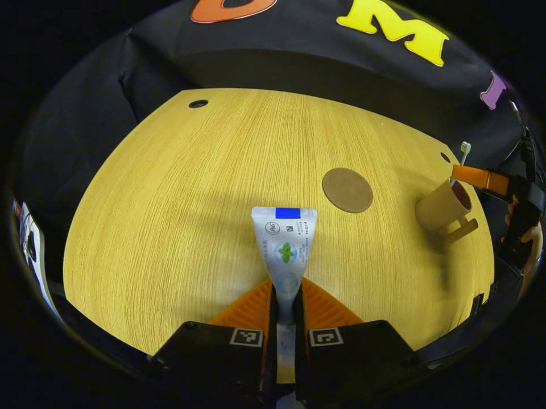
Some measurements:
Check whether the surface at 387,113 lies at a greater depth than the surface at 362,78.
Yep.
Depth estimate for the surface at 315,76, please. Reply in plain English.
It's roughly 40.1 centimetres from the lens.
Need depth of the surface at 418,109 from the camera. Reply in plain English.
I'd say 39.5 centimetres.
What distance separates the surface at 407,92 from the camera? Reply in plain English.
Approximately 35.1 centimetres.
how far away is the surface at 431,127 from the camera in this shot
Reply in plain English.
That's 44.1 centimetres.
